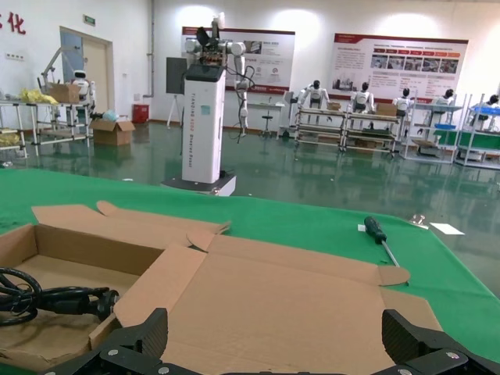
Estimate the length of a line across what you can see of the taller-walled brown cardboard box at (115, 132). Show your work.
Real size ≈ 61.8 cm
Opposite edges: (94, 131), (131, 133)
Apparent size = sqrt((131 - 94)^2 + (133 - 131)^2) = 37 px
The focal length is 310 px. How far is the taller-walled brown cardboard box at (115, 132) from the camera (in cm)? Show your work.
Distance = focal length * real size / apparent size = 310 * 61.8 / 37 = 517.8 cm
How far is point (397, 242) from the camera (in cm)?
64.7
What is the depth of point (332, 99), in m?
6.235
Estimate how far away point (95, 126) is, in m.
5.187
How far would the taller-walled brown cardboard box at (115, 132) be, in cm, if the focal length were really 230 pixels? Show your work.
Distance = focal length * real size / apparent size = 230 * 61.8 / 37 = 384.2 cm
